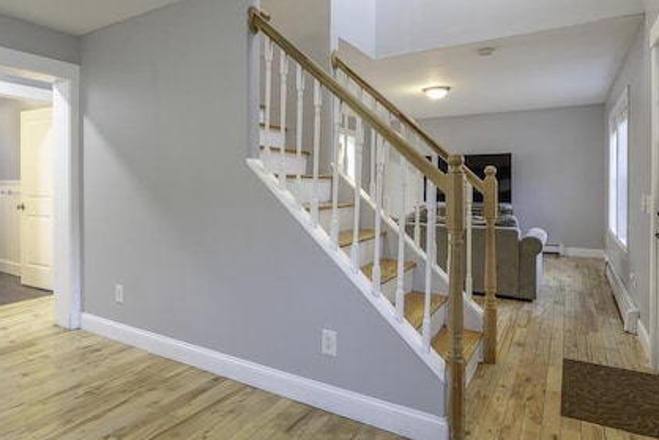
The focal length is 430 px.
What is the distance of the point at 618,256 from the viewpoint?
4684 millimetres

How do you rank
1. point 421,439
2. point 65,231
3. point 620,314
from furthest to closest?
point 620,314 > point 65,231 > point 421,439

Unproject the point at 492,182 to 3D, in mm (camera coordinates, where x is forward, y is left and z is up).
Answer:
(2711, -1006, 247)

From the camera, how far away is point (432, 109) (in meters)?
7.01

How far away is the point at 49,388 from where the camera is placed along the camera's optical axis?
235cm

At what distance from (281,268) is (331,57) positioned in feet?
5.60

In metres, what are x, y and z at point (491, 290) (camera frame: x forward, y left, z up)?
(2.72, -0.98, -0.42)

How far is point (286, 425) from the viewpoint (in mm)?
2075

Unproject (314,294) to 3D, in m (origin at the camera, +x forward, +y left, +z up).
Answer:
(2.19, 0.08, -0.36)

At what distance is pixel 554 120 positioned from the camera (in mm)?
6987

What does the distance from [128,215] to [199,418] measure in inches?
57.3

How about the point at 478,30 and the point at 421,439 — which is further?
the point at 478,30

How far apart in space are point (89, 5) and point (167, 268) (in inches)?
67.7

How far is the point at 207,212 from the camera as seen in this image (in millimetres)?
2510

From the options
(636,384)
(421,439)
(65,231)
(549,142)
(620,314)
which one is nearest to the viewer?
(421,439)

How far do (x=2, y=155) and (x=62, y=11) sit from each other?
10.6 feet

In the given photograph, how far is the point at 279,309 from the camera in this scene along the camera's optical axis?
2.31 meters

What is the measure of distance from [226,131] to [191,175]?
14.9 inches

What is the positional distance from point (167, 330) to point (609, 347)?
2.92 metres

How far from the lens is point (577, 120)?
22.4 feet

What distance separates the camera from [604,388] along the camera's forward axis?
2483mm
